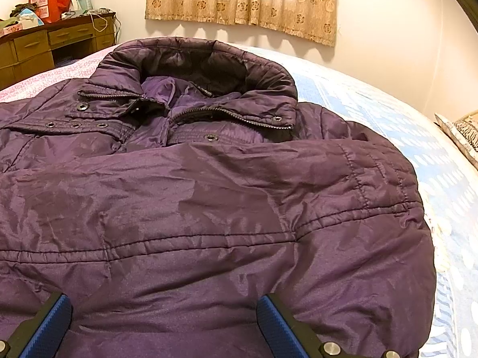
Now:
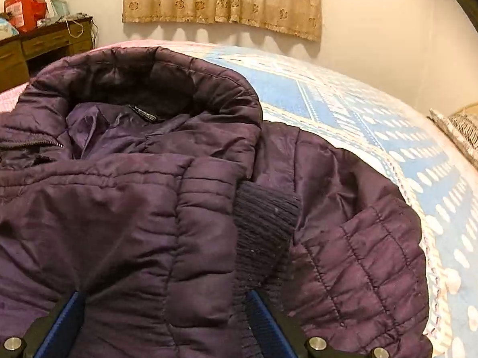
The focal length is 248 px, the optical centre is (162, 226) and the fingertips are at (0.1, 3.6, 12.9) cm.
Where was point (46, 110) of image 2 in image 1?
[126, 76]
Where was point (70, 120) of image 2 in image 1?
[145, 87]
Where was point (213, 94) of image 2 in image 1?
[262, 77]
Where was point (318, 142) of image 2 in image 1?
[336, 116]
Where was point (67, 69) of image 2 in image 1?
[141, 48]
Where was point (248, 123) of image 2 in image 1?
[289, 96]
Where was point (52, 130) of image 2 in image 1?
[135, 90]
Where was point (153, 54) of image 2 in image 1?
[212, 45]
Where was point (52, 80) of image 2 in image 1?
[129, 54]
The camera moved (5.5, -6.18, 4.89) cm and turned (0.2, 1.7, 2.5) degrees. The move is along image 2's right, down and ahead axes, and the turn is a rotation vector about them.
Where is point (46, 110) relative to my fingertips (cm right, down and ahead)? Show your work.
Same point in image 1: (126, 76)
Lens distortion: too large to triangulate
Depth by eye ~ 20.1 cm
Right of the camera ~ -11.1 cm
Down from the camera ~ -11.1 cm
Offset = (right, down, depth) - fingertips = (-11.1, -11.1, 20.1) - (0.1, 3.6, 12.9) = (-11.2, -14.7, 7.2) cm
Is that point where the fingertips would close? no
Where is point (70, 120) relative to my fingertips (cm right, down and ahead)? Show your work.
Same point in image 1: (145, 87)
Lens distortion: too large to triangulate
Depth by eye ~ 20.6 cm
Right of the camera ~ -8.6 cm
Down from the camera ~ -9.9 cm
Offset = (right, down, depth) - fingertips = (-8.6, -9.9, 20.6) - (0.1, 3.6, 12.9) = (-8.7, -13.5, 7.7) cm
Is that point where the fingertips would close? no
